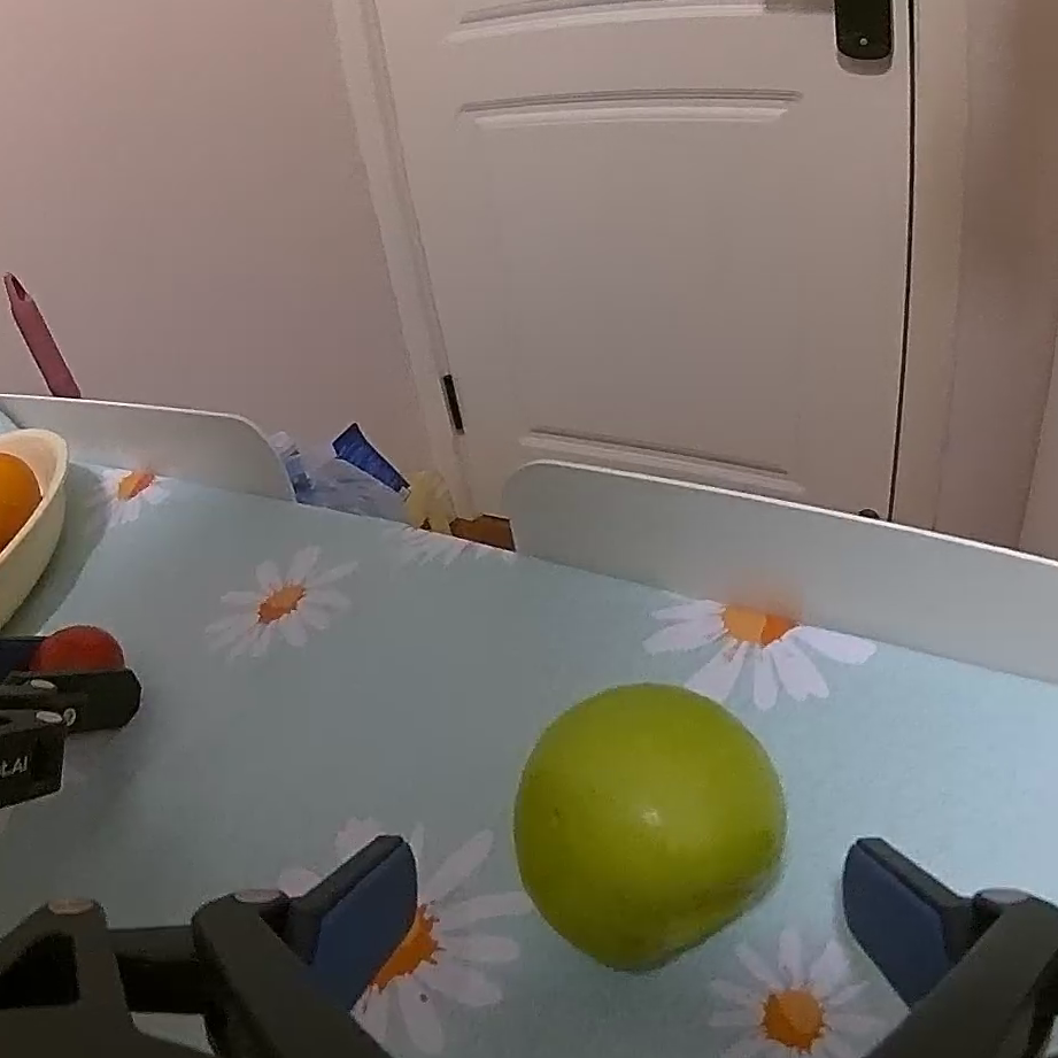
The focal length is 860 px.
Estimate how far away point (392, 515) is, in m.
1.036
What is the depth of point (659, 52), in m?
0.894
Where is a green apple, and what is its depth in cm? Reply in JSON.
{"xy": [648, 823], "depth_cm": 14.2}
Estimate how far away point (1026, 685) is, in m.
0.210
